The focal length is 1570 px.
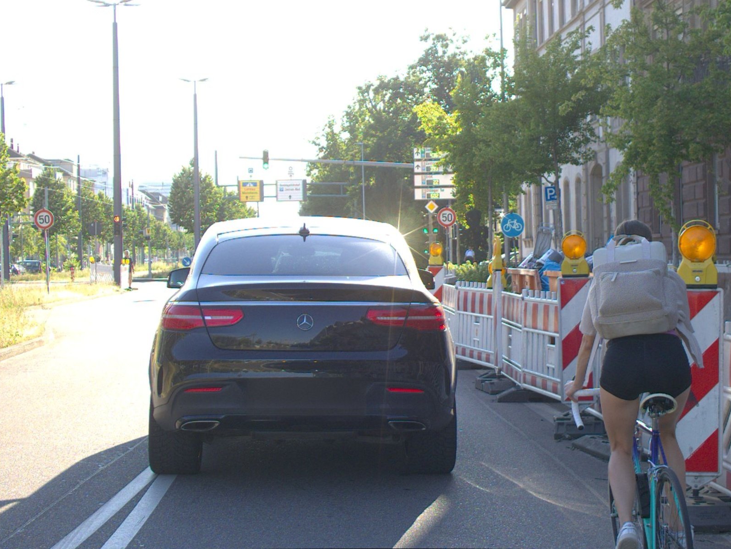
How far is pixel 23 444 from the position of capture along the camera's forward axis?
1224 centimetres

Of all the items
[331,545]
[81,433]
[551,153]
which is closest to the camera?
[331,545]

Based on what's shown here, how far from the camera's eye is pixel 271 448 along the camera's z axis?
9.82 metres

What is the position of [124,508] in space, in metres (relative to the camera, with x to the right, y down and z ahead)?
(-1.42, 1.37, 9.22)

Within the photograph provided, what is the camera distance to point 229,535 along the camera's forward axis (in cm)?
835

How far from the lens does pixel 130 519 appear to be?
8.98m

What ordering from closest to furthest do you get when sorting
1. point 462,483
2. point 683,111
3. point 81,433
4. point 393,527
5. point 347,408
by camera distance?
1. point 393,527
2. point 347,408
3. point 462,483
4. point 81,433
5. point 683,111

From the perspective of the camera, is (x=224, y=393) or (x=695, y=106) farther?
(x=695, y=106)

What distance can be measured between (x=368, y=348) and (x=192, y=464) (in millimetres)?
1447

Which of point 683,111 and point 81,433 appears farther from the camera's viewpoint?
point 683,111

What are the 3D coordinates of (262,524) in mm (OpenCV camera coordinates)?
(-585, 1417, 8933)

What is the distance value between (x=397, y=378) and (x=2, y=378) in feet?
33.4

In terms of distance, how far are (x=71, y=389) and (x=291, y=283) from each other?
8184 mm

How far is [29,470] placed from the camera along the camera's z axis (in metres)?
10.7

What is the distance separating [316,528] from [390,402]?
1.03 m

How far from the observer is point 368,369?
30.4 ft

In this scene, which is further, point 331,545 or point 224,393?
point 224,393

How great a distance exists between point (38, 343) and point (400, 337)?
14.5 metres

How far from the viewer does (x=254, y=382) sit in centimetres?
918

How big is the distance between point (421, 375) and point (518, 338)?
7896mm

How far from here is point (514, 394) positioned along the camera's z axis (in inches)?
627

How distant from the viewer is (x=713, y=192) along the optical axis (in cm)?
3714

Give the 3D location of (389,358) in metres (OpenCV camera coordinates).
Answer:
(0.15, 0.50, 9.35)
